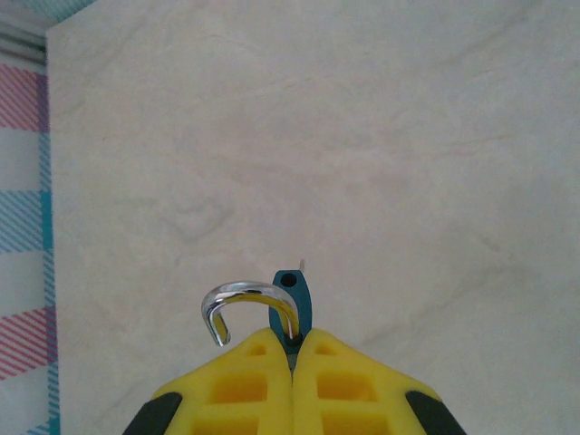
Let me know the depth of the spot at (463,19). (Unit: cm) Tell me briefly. Around 19.6 cm.
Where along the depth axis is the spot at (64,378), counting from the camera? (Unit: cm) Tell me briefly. I'd estimate 47.5 cm.
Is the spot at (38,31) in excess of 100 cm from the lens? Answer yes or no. No.
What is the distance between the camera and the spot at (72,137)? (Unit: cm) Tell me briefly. Estimated at 43.8 cm.
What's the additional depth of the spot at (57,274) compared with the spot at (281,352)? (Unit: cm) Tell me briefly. 39.5 cm.
